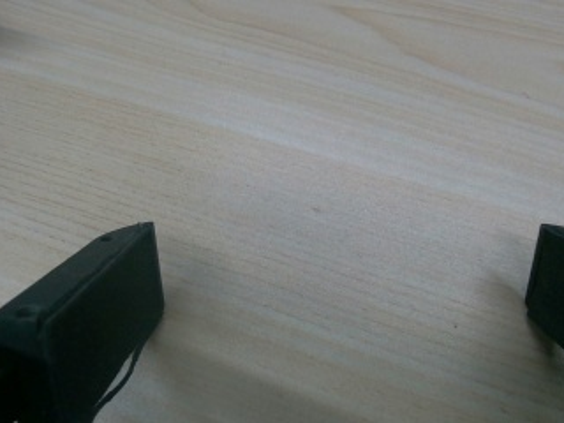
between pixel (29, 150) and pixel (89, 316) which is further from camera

pixel (29, 150)

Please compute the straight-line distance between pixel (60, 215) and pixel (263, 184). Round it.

6 centimeters

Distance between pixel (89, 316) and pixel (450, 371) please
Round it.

8 centimeters

